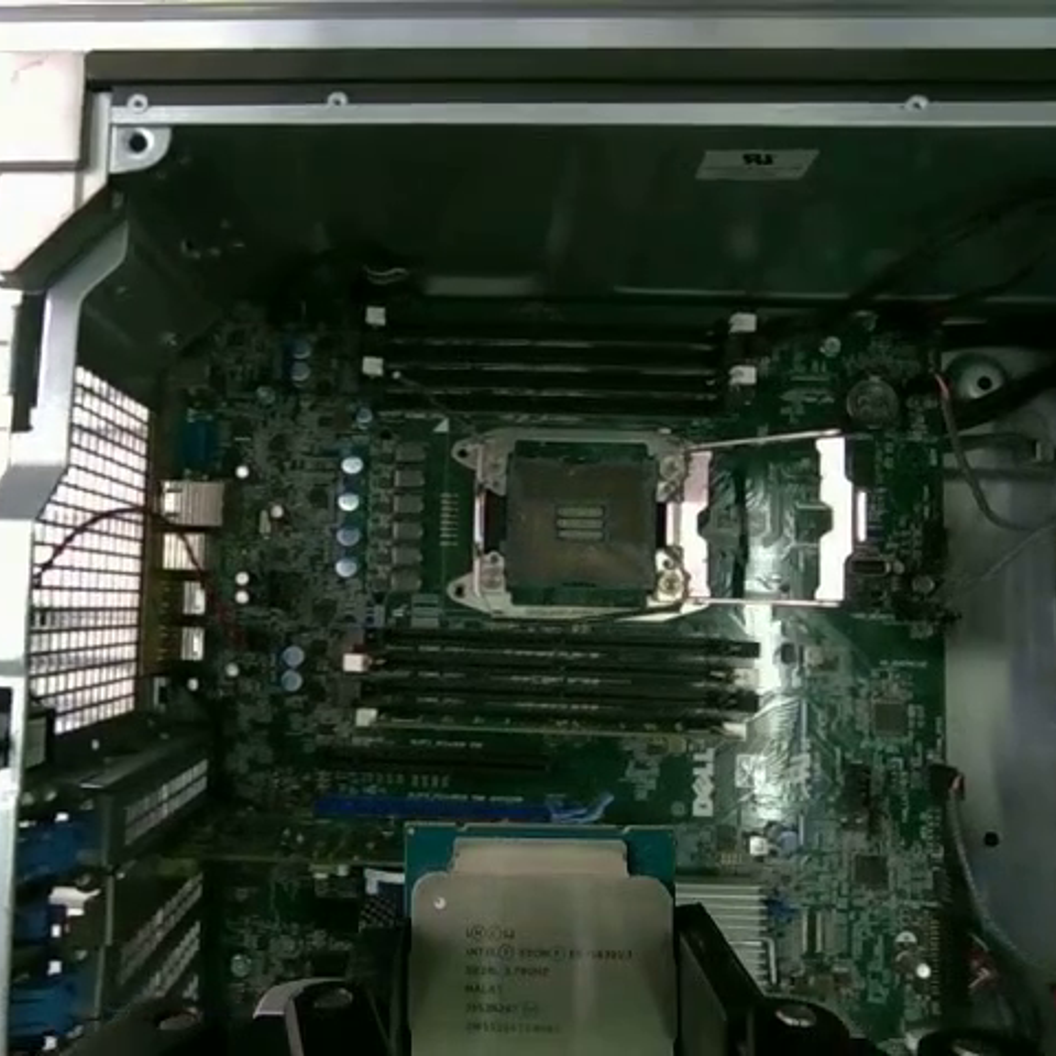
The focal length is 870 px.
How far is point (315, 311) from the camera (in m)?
0.356
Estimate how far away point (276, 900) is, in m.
0.343
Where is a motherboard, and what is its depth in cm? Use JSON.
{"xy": [559, 566], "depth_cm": 34.4}
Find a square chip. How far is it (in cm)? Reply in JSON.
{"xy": [579, 515], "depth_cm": 34.5}
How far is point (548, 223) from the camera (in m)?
0.283
